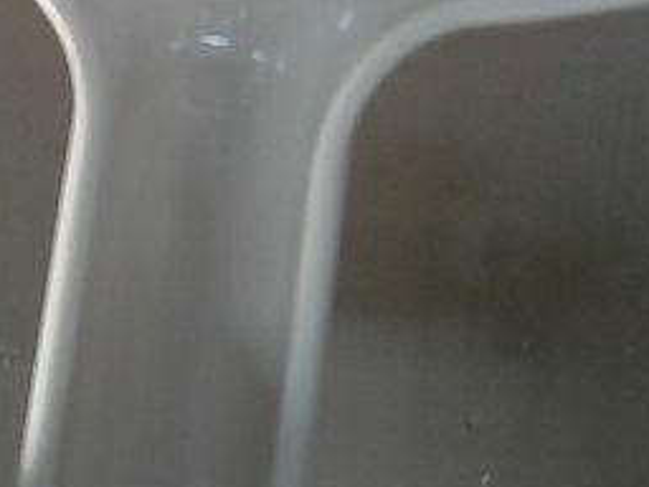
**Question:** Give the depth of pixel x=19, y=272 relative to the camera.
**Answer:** Looks like 7.8 inches.

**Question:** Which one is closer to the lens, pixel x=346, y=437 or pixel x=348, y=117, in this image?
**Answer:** I'd say pixel x=348, y=117.

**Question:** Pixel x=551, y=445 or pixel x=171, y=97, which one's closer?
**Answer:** Pixel x=171, y=97 is the nearer one.

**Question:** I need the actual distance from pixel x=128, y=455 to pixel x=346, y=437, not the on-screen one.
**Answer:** It comes to 2.4 inches.

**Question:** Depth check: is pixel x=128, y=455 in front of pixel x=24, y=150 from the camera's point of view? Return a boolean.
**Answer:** True

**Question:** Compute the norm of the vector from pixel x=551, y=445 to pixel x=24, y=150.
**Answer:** Close to 4.1 inches.

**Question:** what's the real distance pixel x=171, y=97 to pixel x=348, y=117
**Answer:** Approximately 0.9 inches.

